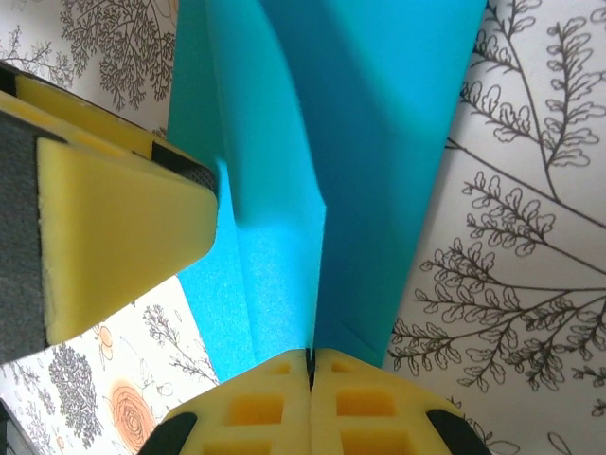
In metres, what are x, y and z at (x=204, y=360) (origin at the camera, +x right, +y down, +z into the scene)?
(-0.039, 0.051, 0.140)

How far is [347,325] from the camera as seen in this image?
0.10m

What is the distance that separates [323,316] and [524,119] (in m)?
0.07

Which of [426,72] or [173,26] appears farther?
[173,26]

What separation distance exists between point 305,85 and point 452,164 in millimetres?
41

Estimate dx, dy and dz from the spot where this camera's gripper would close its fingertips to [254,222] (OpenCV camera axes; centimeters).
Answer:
(-1.6, -3.7, 1.5)

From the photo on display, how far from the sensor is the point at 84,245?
6.2 cm

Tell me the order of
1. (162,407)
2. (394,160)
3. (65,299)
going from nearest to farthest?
(65,299) → (394,160) → (162,407)

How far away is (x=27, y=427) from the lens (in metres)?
0.27

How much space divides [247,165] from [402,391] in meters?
0.07

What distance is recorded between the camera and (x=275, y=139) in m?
0.10

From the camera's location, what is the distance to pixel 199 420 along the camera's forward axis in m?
0.06

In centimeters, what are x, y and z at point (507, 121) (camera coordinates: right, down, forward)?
(4.1, -2.1, 7.4)

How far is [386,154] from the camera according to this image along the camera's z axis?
8.5cm

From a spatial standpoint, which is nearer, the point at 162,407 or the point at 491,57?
the point at 491,57

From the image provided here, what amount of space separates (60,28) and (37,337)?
16.0 cm

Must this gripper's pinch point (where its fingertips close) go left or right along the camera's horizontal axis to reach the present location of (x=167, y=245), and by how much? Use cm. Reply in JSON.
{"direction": "left", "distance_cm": 3.1}

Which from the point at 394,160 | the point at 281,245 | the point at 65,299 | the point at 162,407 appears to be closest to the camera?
the point at 65,299

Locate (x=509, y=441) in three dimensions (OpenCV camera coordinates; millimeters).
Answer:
(46, 48, 83)

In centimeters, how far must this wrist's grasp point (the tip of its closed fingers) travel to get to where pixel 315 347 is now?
1.1

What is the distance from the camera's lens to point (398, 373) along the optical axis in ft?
0.32

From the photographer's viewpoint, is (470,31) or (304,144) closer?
(470,31)

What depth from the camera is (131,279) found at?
0.07 metres

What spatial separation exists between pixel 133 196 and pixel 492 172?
0.07m

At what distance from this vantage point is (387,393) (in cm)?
7.0

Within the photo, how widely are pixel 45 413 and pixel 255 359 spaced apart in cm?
21.3

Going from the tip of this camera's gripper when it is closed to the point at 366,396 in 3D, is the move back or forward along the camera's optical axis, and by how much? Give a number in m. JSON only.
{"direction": "back", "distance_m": 0.022}
